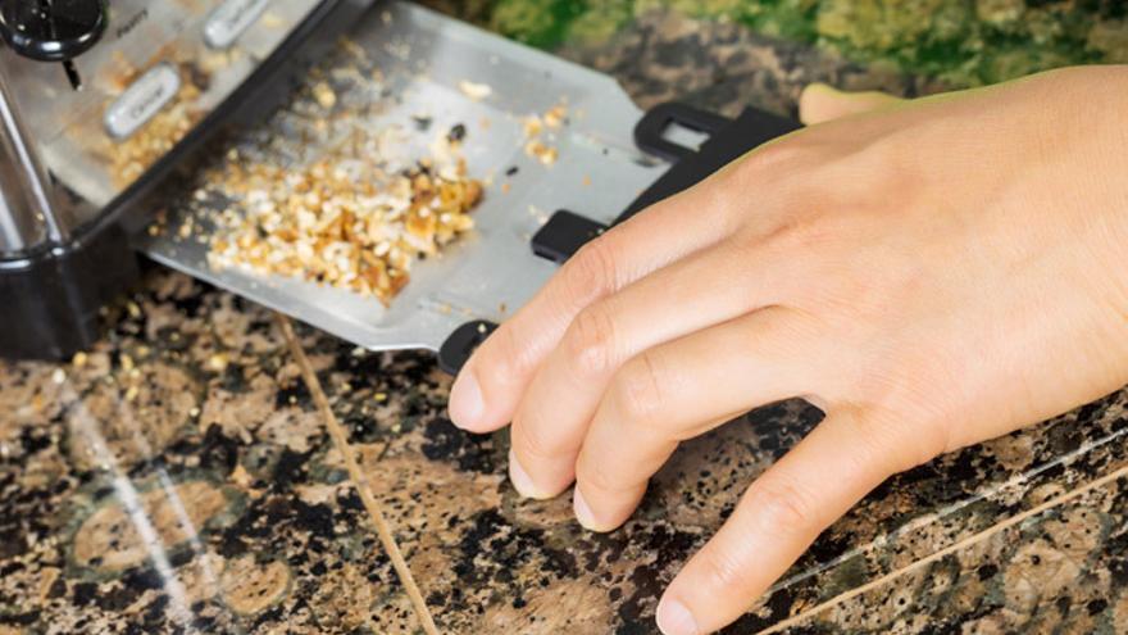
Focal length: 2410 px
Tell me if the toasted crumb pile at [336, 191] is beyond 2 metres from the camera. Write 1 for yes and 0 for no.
0
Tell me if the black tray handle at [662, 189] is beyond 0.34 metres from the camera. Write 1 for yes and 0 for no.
1
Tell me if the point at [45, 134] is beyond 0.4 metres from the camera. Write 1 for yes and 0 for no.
1
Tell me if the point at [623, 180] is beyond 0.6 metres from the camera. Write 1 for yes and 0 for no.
1
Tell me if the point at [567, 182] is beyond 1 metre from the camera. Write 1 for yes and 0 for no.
0
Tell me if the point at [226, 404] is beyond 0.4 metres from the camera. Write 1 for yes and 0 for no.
1
